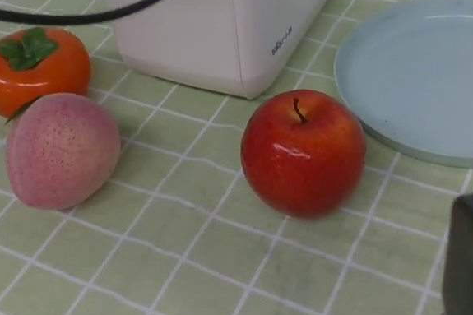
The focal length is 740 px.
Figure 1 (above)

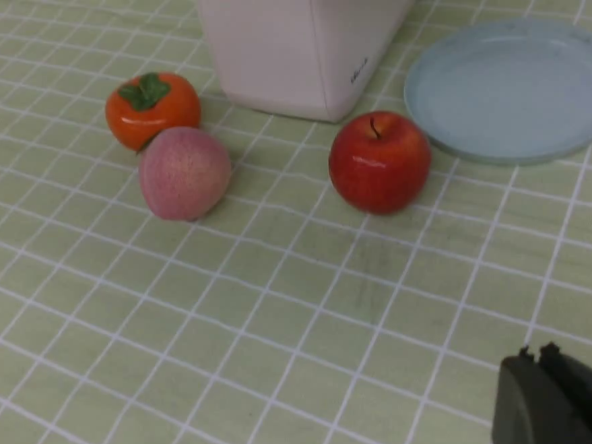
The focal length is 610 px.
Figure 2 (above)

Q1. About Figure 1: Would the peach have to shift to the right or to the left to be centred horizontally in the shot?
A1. Right

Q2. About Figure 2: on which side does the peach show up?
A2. Left

